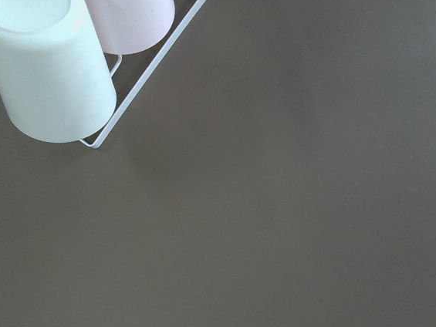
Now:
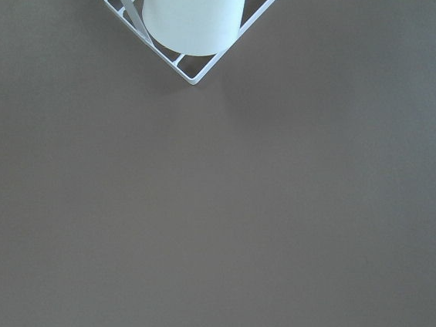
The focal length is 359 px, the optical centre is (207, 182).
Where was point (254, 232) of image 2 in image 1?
[175, 298]
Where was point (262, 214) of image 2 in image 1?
[182, 277]
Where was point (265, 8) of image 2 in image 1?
[156, 59]
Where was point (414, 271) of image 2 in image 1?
[344, 316]
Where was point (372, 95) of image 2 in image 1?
[279, 138]
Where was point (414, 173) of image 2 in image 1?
[331, 214]
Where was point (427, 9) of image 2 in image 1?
[325, 39]
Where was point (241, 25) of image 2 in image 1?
[135, 81]
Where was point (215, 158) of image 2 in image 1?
[125, 225]
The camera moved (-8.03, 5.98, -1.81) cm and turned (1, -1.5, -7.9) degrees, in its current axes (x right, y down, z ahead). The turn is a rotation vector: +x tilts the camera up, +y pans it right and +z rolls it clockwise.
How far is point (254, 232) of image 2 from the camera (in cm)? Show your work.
Match in image 1: (175, 298)
Lens distortion: small
Corrected for the turn = (175, 298) rotated by (-1, 1.5, 7.9) degrees = (168, 300)
Parallax in x = 168 − 254 = -86 px
Pixels from centre = 168 − 207 = -39 px
Depth = (focal length × move right − pixels from centre × move ahead) ÷ parallax = (359 × (-8.03) − (-39) × (-1.81)) ÷ (-86) = (-2882.77 − 70.59) ÷ (-86) = -2953.36 ÷ (-86) = 34.3 cm
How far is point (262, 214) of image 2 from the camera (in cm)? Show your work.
Match in image 1: (182, 277)
Lens distortion: small
Corrected for the turn = (182, 277) rotated by (-1, 1.5, 7.9) degrees = (178, 280)
Parallax in x = 178 − 262 = -84 px
Pixels from centre = 178 − 207 = -29 px
Depth = (focal length × move right − pixels from centre × move ahead) ÷ parallax = (359 × (-8.03) − (-29) × (-1.81)) ÷ (-84) = (-2882.77 − 52.49) ÷ (-84) = -2935.26 ÷ (-84) = 34.9 cm
